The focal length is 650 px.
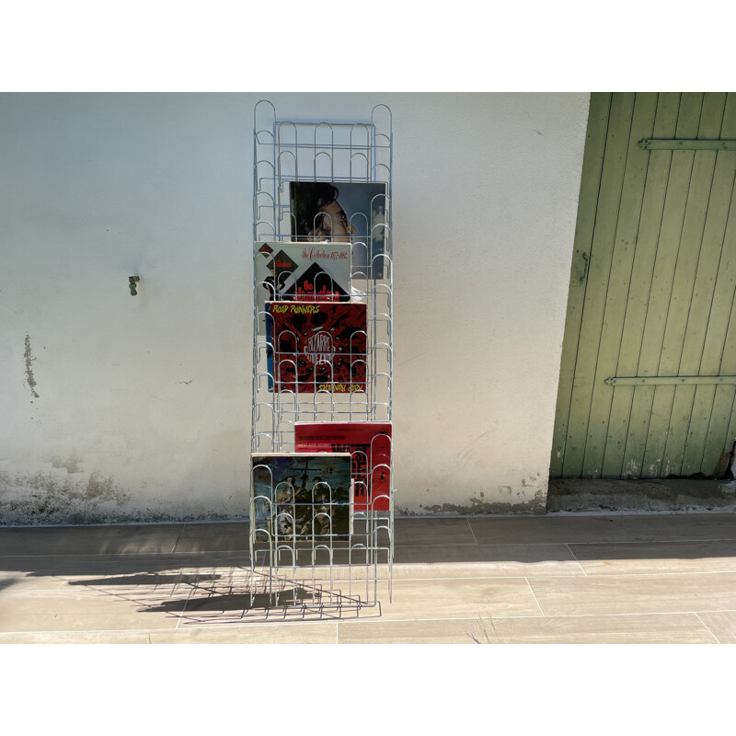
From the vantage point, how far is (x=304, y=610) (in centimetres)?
224

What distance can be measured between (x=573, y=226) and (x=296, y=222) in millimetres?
1114

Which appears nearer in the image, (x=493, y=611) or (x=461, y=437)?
(x=493, y=611)

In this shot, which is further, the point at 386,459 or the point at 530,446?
the point at 530,446

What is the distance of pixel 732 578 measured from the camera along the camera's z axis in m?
2.43

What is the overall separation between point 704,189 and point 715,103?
336 millimetres

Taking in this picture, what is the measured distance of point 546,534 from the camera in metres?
2.72

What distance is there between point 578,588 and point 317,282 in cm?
145

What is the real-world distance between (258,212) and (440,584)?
1541 millimetres

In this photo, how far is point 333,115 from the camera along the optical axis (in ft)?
7.90

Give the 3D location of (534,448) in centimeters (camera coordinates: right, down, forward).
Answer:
(73, 35, 282)

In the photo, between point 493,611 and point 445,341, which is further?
point 445,341

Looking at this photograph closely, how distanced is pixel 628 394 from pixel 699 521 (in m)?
0.62

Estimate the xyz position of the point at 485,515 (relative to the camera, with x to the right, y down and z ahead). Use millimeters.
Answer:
(522, 657, 2879)

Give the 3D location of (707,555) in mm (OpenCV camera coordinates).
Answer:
(1350, 746, 2578)

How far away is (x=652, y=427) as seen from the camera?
10.0ft

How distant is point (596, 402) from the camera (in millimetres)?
2984

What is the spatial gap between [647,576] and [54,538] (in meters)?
2.36

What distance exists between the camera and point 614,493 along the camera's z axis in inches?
118

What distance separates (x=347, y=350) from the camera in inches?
83.0

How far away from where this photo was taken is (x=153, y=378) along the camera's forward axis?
8.70 feet
